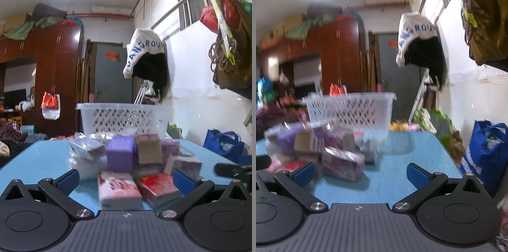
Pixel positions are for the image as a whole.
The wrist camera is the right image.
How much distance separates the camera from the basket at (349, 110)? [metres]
0.397 metres

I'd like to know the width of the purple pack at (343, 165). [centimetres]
4.6 centimetres

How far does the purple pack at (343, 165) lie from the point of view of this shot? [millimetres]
215 millimetres

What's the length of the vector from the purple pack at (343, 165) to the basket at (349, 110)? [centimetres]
21.1 centimetres

